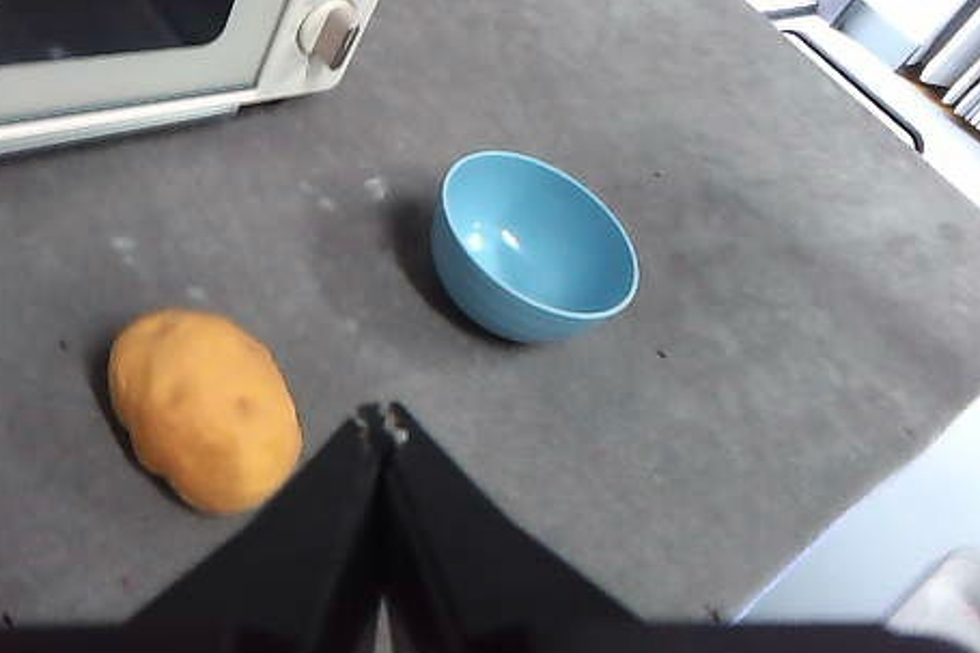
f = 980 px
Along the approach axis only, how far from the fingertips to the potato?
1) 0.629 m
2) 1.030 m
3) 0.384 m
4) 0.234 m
4
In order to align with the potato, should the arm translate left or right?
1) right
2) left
2
